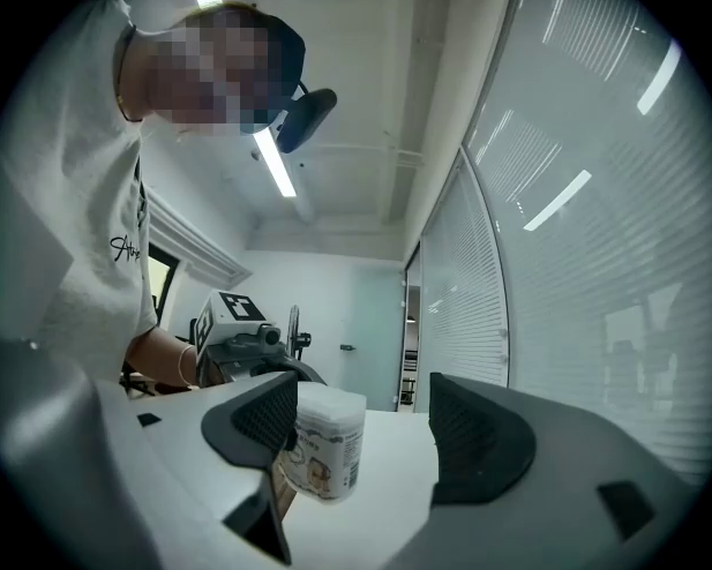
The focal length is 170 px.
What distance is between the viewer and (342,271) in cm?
278.4

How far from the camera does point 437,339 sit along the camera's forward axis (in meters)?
1.148

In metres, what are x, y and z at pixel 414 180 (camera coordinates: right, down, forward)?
(0.848, -1.524, 2.265)

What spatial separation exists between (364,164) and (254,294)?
2678 mm

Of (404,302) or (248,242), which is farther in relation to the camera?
(248,242)

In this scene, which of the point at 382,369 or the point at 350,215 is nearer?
the point at 382,369

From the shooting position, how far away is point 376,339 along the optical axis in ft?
7.853

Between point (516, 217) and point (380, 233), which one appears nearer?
point (516, 217)

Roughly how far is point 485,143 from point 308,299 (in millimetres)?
2638

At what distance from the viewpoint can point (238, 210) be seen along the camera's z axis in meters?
2.742

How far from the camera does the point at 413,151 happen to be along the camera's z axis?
6.332 feet

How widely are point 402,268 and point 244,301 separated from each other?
2707 millimetres

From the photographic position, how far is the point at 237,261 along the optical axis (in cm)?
254.4

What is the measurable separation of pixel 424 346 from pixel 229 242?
3.355 metres

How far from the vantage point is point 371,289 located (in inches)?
104.42

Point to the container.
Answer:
(324, 443)

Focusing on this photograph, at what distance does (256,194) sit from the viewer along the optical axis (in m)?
2.695

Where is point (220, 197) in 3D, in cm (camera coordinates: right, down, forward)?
(-220.3, -142.9, 229.9)
